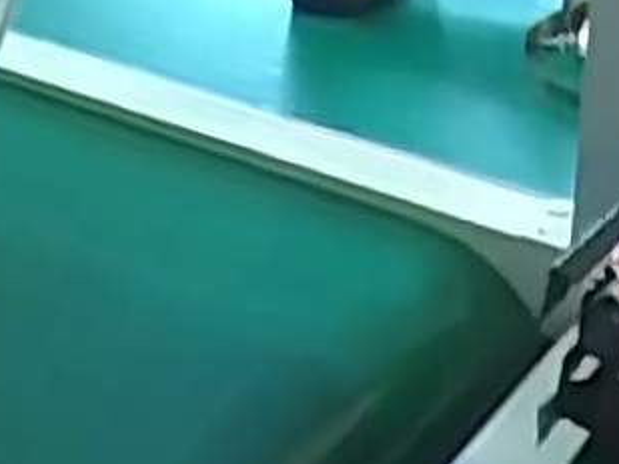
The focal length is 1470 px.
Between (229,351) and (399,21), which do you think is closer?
(229,351)

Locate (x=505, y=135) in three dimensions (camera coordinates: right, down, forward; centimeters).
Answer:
(11.9, -5.9, 90.2)

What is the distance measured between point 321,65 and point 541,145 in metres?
0.171

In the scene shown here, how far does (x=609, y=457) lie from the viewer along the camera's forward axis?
24.62 inches

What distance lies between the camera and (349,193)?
83.2cm

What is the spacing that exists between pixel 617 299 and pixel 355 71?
42.7 cm

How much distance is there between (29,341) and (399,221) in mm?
212

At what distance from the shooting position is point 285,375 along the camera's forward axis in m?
0.810

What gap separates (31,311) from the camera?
78.7 cm

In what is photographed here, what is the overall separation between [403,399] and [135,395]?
0.149 metres

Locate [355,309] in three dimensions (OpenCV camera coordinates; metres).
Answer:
(0.024, 0.041, 0.787)

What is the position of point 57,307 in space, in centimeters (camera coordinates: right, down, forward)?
(-13.5, 4.0, 78.5)

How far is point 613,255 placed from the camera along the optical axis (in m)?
0.607

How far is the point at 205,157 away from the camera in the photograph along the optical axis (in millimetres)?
866

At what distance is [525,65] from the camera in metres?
0.917

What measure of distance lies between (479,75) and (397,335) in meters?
0.218

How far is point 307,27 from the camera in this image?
1.034 m

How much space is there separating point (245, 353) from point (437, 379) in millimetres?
108

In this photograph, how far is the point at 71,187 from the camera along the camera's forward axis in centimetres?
80.8

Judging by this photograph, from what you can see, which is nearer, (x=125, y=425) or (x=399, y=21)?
(x=125, y=425)
